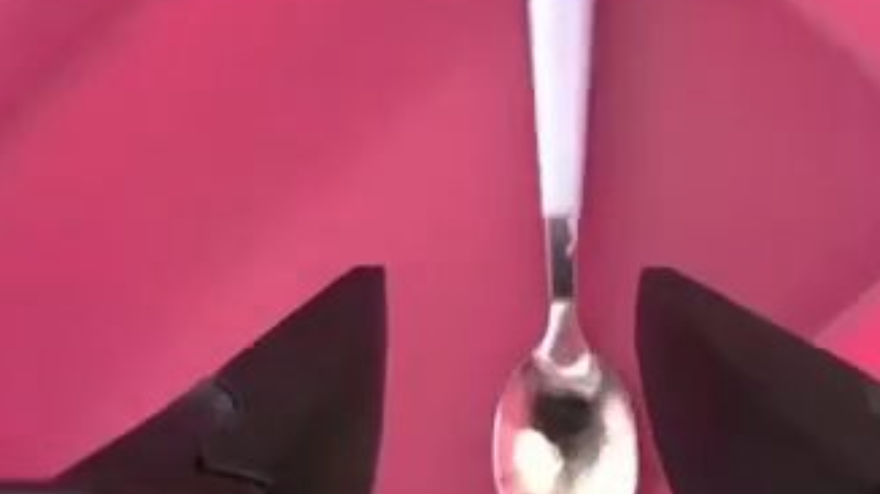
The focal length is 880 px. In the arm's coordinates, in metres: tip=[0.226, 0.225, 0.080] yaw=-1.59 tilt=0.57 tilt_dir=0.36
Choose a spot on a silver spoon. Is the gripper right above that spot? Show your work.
Silver spoon: at (560, 63)
Going straight down, the gripper lands at: (568, 303)
Offset right in the image ≈ 0.000 m
Offset up in the image ≈ 0.050 m
Image right, in the arm's axes = (cos(yaw), sin(yaw)) = (cos(-1.59), sin(-1.59)) = (-0.019, -1.000)
Image up, in the arm's axes = (-sin(yaw), cos(yaw)) = (1.000, -0.019)
Move = offset right × image right + offset up × image up = 0.000 × (-0.019, -1.000) + 0.050 × (1.000, -0.019) = (0.050, -0.001) m
Goal = tip + move = (0.226, 0.225) + (0.050, -0.001) = (0.276, 0.224) m
Distance to move = √(0.050² + (-0.001)²) = 0.050 m
Lined up (within 0.02 m)? 0.050 ≥ 0.02, so no
